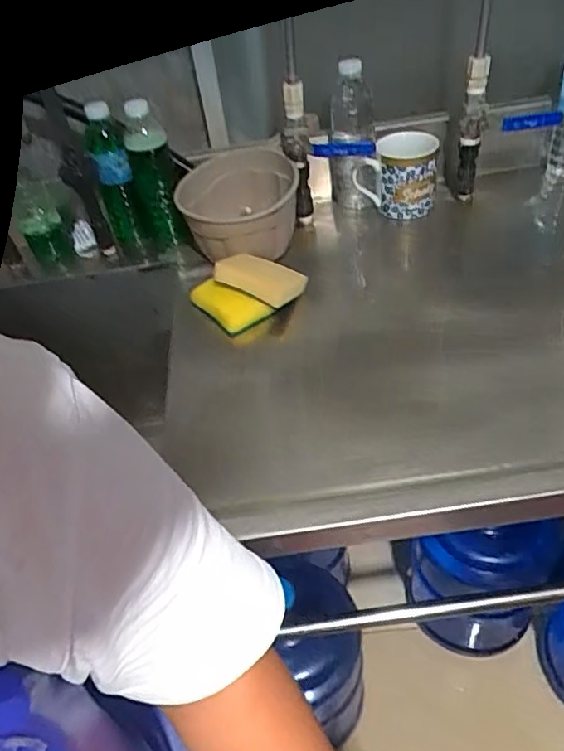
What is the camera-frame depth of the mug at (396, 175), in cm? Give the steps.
Edges: (399, 131), (399, 220)
Actual size across the view: about 13.7 cm
Size in pixels = 220 - 131 = 89 px
Focal length: about 580 px
Distance = focal length * actual size / size in pixels = 580 * 13.7 / 89 = 89.3 cm
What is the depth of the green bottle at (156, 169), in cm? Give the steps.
Edges: (141, 97), (177, 263)
Actual size across the view: about 25.3 cm
Size in pixels = sqrt((177 - 141)^2 + (263 - 97)^2) = 170 px
Distance = focal length * actual size / size in pixels = 580 * 25.3 / 170 = 86.3 cm
